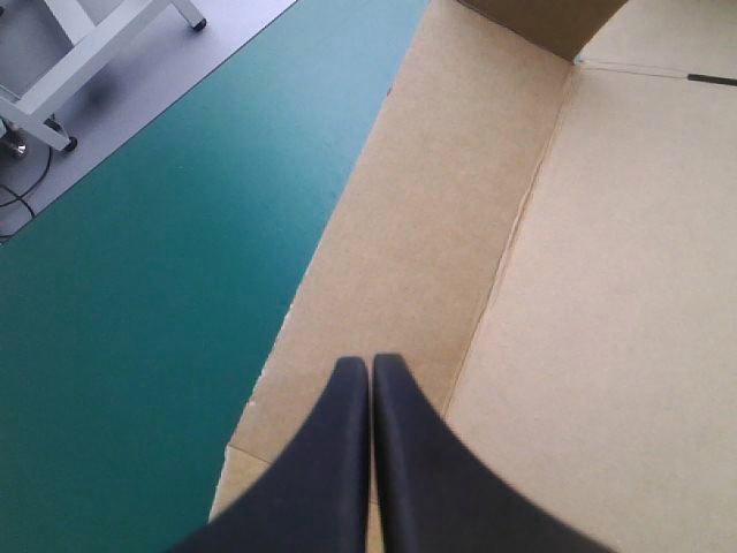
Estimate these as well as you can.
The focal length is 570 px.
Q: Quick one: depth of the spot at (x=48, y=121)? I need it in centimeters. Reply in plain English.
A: Measured from the camera, the spot at (x=48, y=121) is 202.5 cm away.
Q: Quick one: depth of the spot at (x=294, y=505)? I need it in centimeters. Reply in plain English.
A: Measured from the camera, the spot at (x=294, y=505) is 6.7 cm away.
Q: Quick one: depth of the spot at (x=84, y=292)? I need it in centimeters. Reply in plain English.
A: Measured from the camera, the spot at (x=84, y=292) is 44.0 cm away.
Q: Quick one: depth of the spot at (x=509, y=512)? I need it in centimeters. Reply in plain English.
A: Measured from the camera, the spot at (x=509, y=512) is 6.4 cm away.
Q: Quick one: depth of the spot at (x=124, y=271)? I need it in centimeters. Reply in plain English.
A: Measured from the camera, the spot at (x=124, y=271) is 43.3 cm away.
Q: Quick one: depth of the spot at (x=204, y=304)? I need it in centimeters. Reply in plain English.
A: Measured from the camera, the spot at (x=204, y=304) is 39.4 cm away.
